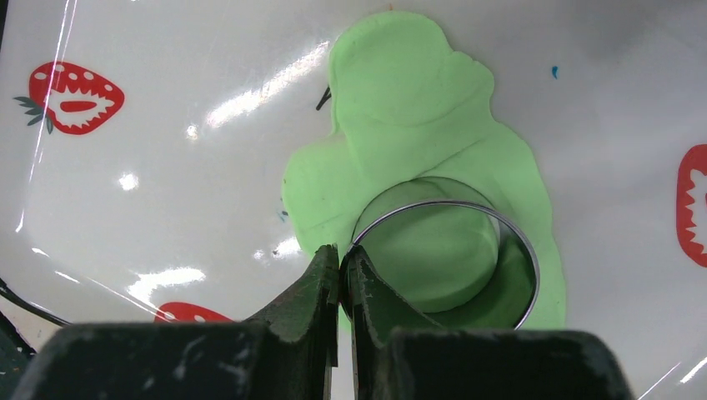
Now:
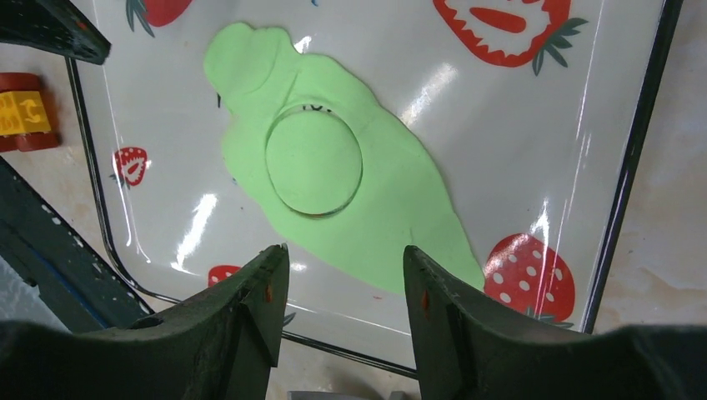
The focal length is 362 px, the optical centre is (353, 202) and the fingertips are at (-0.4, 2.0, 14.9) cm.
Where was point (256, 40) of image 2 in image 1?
[447, 65]
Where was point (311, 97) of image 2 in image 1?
[479, 180]
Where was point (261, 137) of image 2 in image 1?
[370, 188]
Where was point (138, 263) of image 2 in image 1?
[11, 249]
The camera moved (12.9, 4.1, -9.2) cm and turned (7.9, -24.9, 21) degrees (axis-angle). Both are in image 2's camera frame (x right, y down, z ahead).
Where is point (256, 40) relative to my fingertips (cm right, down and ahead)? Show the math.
In image 1: (447, 65)
Lens distortion: small
Corrected for the turn = (447, 65) rotated by (-7.9, 24.9, -21) degrees = (573, 39)
Parallax in x = 573 − 256 = 317 px
Pixels from centre = 573 − 353 = 220 px
Depth = (focal length × move right − pixels from centre × move ahead) ÷ parallax = (362 × 12.9 − 220 × (-9.2)) ÷ 317 = (4669.8 − (-2024)) ÷ 317 = 6693.8 ÷ 317 = 21.1 cm
Right of the camera = (x − centre x) × depth ÷ focal length = (256 − 353) × 21.1 ÷ 362 = -5.7 cm
Down from the camera = (y − centre y) × depth ÷ focal length = (40 − 202) × 21.1 ÷ 362 = -9.4 cm
From the fingertips = (right, down, depth) − fingertips = (-5.7, -9.4, 21.1) − (-0.4, 2.0, 14.9) = (-5.3, -11.4, 6.2) cm
Is that point where the fingertips would close? no
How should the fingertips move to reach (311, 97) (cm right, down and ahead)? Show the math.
In image 1: (479, 180)
Lens distortion: small
Corrected for the turn = (479, 180) rotated by (-7.9, 24.9, -21) degrees = (683, 140)
Parallax in x = 683 − 311 = 372 px
Pixels from centre = 683 − 353 = 330 px
Depth = (focal length × move right − pixels from centre × move ahead) ÷ parallax = (362 × 12.9 − 330 × (-9.2)) ÷ 372 = (4669.8 − (-3036)) ÷ 372 = 7705.8 ÷ 372 = 20.7 cm
Right of the camera = (x − centre x) × depth ÷ focal length = (311 − 353) × 20.7 ÷ 362 = -2.4 cm
Down from the camera = (y − centre y) × depth ÷ focal length = (97 − 202) × 20.7 ÷ 362 = -6.0 cm
From the fingertips = (right, down, depth) − fingertips = (-2.4, -6.0, 20.7) − (-0.4, 2.0, 14.9) = (-2.0, -8.0, 5.8) cm
Is that point where the fingertips would close? no
